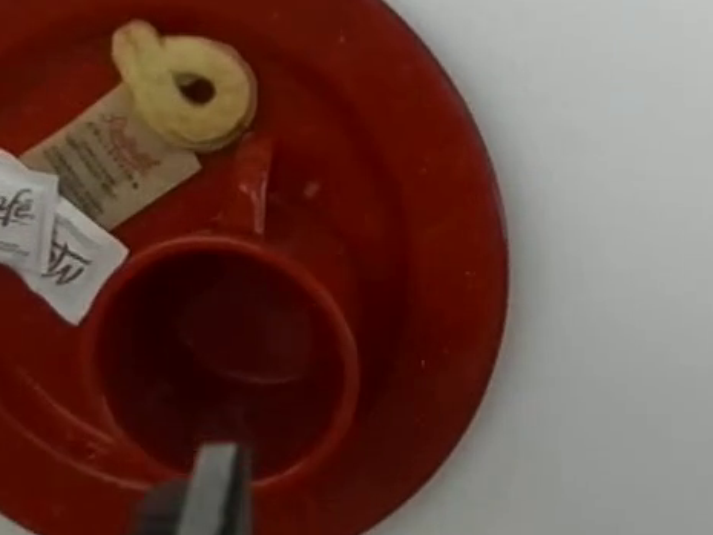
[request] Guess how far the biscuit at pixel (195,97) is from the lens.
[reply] 0.417 m.
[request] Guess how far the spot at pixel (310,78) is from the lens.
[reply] 0.409 m.
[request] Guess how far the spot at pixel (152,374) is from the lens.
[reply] 0.416 m.
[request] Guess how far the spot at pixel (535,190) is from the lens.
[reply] 0.417 m.
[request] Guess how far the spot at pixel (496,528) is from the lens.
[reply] 0.456 m.
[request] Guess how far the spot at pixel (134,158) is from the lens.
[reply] 0.431 m.
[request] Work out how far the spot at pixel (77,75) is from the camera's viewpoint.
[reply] It's roughly 0.427 m from the lens.
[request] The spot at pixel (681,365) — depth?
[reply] Somewhere near 0.427 m.
